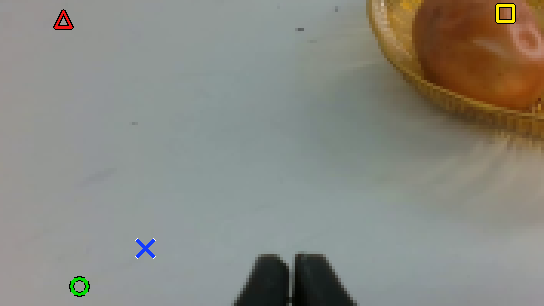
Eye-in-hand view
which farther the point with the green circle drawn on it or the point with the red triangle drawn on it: the point with the red triangle drawn on it
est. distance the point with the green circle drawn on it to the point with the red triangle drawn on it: 11.5 inches
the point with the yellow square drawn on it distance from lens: 11.3 inches
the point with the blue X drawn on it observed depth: 11.2 inches
